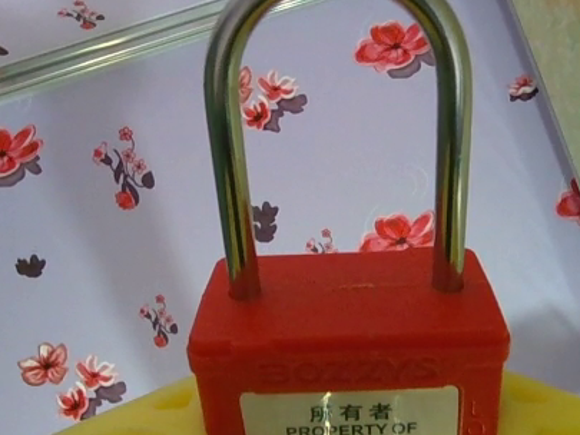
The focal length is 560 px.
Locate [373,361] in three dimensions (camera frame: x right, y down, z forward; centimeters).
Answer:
(1.0, 1.8, 7.0)

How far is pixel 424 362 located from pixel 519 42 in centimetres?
79.8

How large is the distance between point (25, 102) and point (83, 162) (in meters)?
0.126

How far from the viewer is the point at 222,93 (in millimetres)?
73

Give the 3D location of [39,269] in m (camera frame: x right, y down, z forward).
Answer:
(-0.347, 0.071, 0.815)

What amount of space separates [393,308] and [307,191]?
2.321ft

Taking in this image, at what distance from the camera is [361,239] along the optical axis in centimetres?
76.6

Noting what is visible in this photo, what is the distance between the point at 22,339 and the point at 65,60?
39.3 cm

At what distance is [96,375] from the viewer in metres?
0.797

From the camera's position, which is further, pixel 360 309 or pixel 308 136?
pixel 308 136

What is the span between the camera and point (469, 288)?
76 millimetres

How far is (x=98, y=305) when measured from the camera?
31.61 inches

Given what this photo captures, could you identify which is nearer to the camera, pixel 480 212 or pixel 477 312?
pixel 477 312

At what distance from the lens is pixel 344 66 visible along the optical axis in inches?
30.76

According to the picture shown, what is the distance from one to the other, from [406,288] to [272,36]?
767mm

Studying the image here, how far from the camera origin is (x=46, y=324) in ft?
2.656

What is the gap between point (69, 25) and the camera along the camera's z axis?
0.743 meters

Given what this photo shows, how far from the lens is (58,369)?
2.636 ft

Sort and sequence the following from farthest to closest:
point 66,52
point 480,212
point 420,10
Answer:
point 66,52
point 480,212
point 420,10

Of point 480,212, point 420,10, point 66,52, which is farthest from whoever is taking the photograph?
point 66,52

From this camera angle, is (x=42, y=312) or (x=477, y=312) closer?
(x=477, y=312)

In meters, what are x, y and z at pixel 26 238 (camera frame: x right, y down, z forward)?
(-0.368, 0.028, 0.819)

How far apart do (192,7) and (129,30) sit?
0.310 ft
